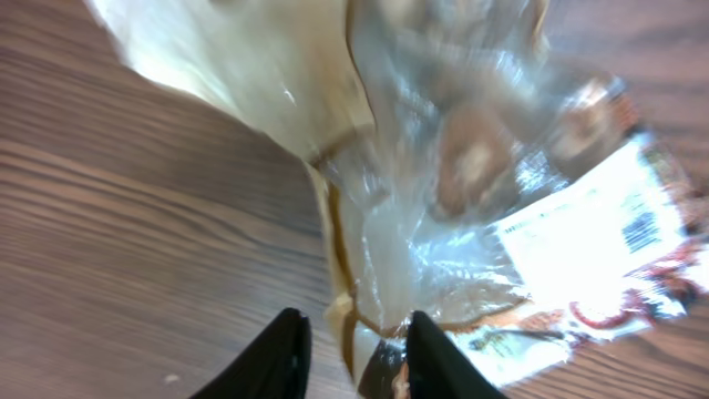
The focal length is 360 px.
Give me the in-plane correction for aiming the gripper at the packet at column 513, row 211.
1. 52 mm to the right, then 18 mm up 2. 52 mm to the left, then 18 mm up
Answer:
1
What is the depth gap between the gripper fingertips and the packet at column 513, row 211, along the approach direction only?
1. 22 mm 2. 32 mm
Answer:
2
